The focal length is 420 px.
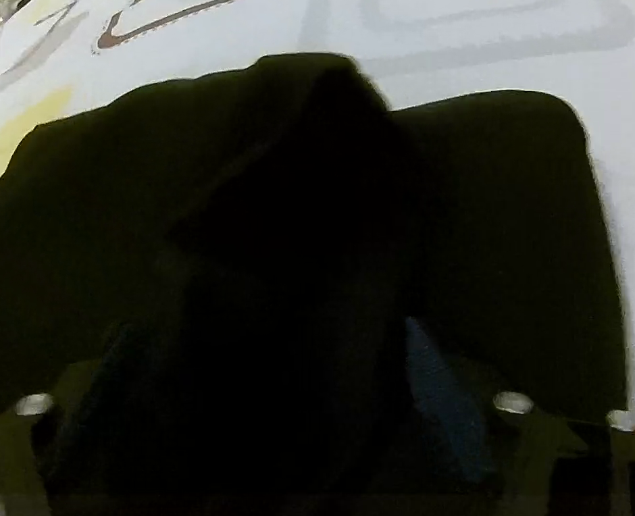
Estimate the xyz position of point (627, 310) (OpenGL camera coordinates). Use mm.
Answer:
(123, -25, -129)

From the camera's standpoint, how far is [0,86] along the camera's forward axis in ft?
1.636

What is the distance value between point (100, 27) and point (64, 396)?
1.818ft

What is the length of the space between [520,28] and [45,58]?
0.616 m

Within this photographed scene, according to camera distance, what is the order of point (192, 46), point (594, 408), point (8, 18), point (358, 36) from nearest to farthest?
point (594, 408)
point (358, 36)
point (192, 46)
point (8, 18)

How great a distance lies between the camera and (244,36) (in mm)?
295

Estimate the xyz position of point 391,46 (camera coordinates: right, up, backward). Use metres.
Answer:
(0.050, 0.133, -0.238)

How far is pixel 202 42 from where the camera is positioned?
1.023 ft

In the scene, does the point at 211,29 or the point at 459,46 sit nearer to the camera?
the point at 459,46

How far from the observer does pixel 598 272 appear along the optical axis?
0.112 m

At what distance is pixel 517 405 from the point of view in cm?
7.2

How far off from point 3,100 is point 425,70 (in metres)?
0.587

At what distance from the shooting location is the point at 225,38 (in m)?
0.302

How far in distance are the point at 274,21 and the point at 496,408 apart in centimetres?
31.7

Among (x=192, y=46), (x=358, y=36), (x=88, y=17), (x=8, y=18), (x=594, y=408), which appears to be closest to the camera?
(x=594, y=408)

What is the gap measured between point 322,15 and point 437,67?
11.6 centimetres

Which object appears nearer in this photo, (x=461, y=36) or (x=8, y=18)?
(x=461, y=36)

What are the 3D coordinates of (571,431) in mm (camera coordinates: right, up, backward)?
(50, -35, -65)

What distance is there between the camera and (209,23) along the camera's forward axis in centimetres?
32.9

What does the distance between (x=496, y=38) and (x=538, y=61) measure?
0.033 m

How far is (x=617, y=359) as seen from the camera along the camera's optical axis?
0.100 metres

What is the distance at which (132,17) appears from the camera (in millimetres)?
412
